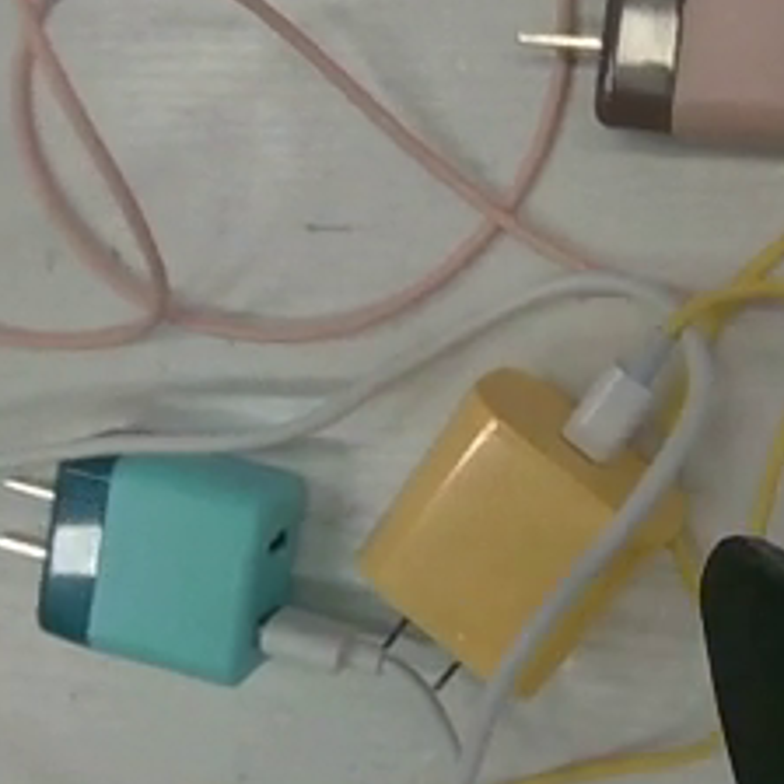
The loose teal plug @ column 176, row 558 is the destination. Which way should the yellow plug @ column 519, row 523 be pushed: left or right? left
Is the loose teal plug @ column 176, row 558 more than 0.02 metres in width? yep
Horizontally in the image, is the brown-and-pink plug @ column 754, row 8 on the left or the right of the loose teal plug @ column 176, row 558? right
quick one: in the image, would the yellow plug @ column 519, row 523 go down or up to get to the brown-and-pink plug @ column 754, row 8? up
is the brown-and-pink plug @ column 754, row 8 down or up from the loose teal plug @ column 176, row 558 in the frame up
